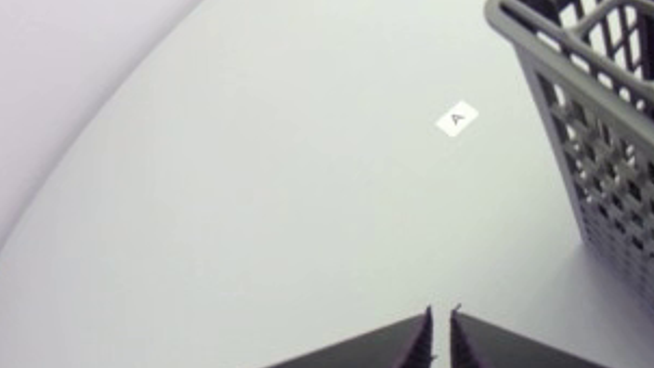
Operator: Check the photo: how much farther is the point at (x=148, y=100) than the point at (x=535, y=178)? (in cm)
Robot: Approx. 24.6cm
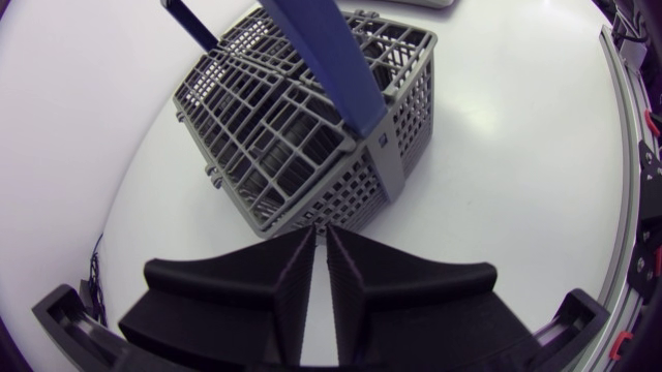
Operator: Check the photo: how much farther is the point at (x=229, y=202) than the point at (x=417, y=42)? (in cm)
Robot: Approx. 15.7cm
